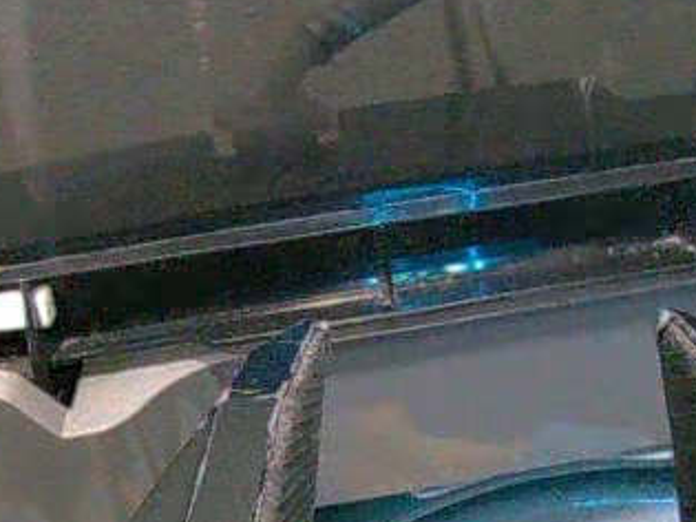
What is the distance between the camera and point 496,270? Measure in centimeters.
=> 27.0 centimeters
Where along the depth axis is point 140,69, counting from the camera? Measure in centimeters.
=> 25.3 centimeters
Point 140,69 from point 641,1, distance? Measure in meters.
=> 0.149 meters
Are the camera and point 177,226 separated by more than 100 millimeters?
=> yep
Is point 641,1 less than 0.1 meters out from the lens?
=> nope
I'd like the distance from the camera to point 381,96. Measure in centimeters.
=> 26.8 centimeters
